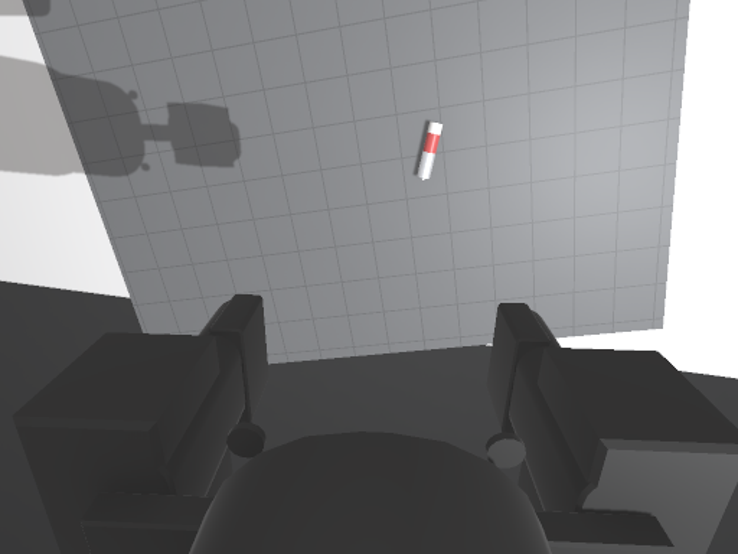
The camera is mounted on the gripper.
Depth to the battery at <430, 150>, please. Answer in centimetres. 36.3 centimetres
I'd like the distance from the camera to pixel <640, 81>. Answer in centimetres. 34.2 centimetres
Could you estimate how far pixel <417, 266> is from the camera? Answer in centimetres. 41.0 centimetres
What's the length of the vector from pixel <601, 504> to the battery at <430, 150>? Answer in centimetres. 32.3 centimetres
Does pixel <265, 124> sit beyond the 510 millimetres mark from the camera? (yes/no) no
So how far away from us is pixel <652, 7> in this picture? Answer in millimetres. 325 millimetres
